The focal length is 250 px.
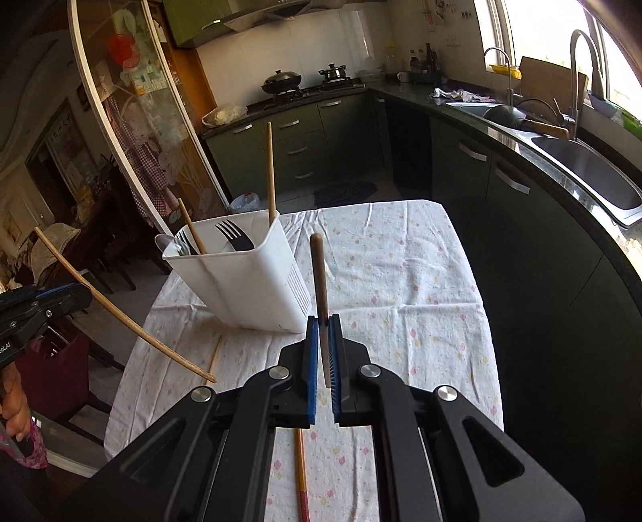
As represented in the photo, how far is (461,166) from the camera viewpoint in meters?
0.681

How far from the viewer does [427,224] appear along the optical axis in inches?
16.15

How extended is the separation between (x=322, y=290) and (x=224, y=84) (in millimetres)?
2424

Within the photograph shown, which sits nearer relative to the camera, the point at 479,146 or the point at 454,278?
the point at 454,278

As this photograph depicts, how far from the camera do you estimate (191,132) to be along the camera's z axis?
4.657ft

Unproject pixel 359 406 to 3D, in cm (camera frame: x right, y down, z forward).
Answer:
(1.3, 4.5, 6.9)

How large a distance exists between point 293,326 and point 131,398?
1.090ft

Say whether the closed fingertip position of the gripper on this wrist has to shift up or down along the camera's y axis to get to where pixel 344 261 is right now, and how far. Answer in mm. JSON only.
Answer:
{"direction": "up", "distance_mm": 43}

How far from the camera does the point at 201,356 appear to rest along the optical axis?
0.329m

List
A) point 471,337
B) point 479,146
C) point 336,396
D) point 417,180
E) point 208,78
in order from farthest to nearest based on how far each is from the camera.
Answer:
point 208,78, point 417,180, point 479,146, point 471,337, point 336,396

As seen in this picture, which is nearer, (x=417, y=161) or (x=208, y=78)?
(x=417, y=161)

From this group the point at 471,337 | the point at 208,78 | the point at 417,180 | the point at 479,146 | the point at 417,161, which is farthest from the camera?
the point at 208,78

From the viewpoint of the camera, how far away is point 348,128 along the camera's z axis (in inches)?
63.42

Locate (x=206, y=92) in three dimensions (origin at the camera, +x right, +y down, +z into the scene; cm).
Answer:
(-100.9, -155.1, 164.9)

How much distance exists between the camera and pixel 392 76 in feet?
5.266

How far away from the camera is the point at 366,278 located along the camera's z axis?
362mm

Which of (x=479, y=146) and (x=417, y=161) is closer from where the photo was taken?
(x=479, y=146)

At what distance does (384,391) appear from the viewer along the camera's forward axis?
0.227 ft

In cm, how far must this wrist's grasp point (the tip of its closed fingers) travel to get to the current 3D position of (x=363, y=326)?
18.6

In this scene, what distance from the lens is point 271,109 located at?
4.848 ft

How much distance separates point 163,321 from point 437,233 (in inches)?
20.84

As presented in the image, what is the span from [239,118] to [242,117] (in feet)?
0.079

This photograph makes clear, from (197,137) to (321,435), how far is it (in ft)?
6.364

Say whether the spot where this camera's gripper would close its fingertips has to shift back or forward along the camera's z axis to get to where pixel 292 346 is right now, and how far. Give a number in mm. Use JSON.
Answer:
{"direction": "back", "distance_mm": 30}

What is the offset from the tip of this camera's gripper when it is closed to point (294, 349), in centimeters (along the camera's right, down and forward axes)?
(-1.1, -0.2, -3.1)

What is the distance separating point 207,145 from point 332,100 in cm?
100.8

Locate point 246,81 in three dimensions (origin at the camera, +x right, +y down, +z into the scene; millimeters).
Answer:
(-648, -1641, 1688)
